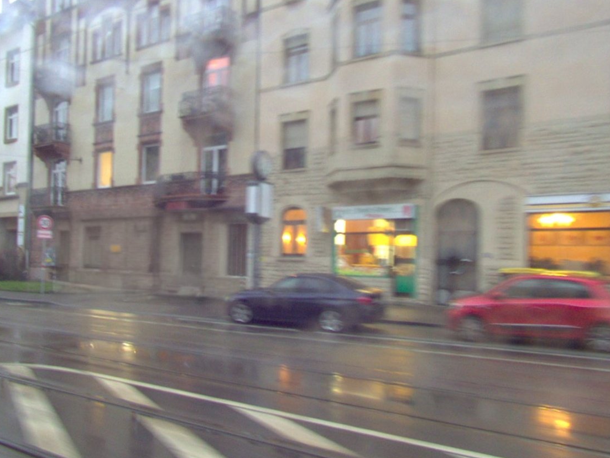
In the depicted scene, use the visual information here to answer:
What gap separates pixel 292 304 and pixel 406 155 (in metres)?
7.71

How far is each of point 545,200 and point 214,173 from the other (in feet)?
43.7

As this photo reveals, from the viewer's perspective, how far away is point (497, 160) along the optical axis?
19.0 meters

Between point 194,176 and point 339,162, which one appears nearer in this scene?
point 339,162

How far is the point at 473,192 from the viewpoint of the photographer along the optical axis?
19.3 meters

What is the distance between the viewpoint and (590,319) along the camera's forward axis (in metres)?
12.3

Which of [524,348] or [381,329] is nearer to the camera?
[524,348]

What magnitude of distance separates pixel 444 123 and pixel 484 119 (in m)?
1.25

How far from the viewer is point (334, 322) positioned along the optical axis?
14.2m

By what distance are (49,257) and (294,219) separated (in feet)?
47.9

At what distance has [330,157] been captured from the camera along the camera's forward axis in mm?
21324

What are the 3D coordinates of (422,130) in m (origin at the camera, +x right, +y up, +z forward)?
(3.98, 3.28, 20.04)

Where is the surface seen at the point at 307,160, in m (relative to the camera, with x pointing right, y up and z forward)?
(0.03, 2.65, 22.38)

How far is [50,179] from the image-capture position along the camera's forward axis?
30.8m

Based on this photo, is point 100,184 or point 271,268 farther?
point 100,184

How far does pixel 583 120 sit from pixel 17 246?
29167mm

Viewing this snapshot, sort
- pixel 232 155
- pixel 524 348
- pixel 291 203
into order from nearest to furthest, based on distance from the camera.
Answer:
pixel 524 348
pixel 291 203
pixel 232 155

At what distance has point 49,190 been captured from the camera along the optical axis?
101 ft

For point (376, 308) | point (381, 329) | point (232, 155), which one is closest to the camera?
point (376, 308)

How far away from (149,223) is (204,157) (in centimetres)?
427

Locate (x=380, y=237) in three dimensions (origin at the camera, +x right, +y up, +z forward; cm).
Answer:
(318, -39, 2450)

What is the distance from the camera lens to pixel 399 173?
1968cm

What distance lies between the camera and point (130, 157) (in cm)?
2739
